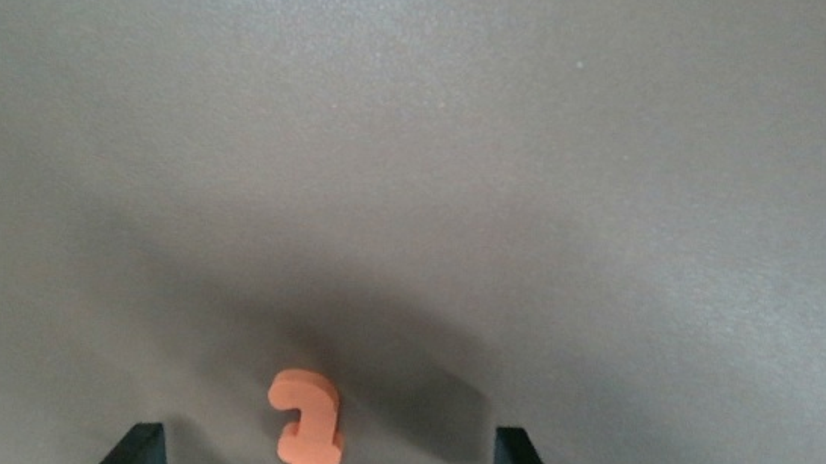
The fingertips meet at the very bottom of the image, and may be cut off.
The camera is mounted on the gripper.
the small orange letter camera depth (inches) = 5.9
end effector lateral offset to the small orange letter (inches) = 0.2 to the left
